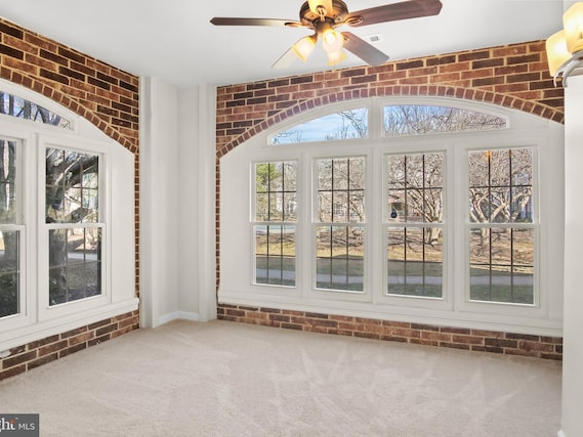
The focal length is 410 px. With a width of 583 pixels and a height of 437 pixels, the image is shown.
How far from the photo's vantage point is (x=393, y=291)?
170 inches

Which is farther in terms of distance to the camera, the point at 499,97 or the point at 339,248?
the point at 339,248

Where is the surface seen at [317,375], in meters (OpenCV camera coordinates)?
(0.21, 1.28, 3.40)

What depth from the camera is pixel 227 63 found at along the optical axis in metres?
4.31

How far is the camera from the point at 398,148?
4.26 meters

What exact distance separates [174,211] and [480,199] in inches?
137

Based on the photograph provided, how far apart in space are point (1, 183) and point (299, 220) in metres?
2.79

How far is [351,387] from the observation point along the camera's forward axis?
3159 mm

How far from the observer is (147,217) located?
478 centimetres

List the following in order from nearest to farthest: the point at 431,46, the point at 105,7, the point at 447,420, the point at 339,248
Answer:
the point at 447,420 → the point at 105,7 → the point at 431,46 → the point at 339,248

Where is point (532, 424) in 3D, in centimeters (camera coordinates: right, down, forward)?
(153, 130, 261)

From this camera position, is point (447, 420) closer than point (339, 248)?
Yes

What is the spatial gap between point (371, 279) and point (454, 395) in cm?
155

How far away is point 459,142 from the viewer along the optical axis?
4032 mm

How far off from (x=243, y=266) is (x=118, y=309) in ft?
4.68

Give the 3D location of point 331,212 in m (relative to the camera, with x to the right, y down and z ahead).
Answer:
(0.45, -0.07, 4.61)

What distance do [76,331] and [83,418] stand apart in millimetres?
1498

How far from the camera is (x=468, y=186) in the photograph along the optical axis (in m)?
4.03

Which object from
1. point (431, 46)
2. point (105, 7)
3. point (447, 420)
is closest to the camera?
point (447, 420)

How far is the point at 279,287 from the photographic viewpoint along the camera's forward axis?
4795mm

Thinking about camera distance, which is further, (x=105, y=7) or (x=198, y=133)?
(x=198, y=133)

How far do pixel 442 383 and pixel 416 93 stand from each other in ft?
8.92

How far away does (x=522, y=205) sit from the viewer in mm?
3866
